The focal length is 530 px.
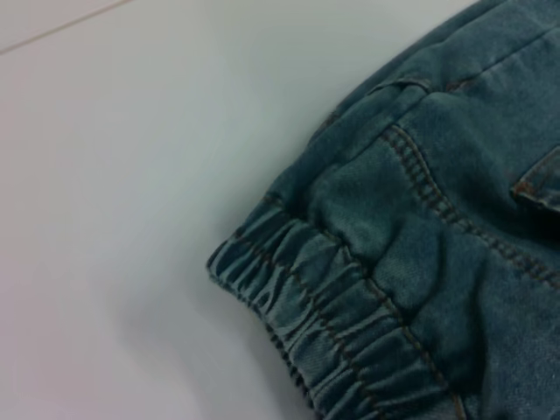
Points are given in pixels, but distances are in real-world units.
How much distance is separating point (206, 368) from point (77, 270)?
7.1 cm

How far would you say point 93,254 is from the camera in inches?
9.27

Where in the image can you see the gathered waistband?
(332, 306)

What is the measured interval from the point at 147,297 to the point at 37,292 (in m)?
0.047

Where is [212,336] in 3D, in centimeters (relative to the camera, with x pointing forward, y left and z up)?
(22.0, 2.6, -5.1)

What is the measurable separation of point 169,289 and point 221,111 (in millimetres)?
94

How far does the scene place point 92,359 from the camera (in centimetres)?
21.6

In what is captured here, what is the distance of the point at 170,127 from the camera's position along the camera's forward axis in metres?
0.263

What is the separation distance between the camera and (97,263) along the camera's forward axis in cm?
23.4

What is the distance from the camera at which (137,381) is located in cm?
21.0

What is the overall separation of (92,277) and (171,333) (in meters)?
0.044

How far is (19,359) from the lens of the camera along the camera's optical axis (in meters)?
0.216

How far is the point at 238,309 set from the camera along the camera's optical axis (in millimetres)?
226

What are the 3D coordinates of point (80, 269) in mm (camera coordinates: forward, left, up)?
(233, 84, -24)

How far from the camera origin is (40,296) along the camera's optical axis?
0.746 ft
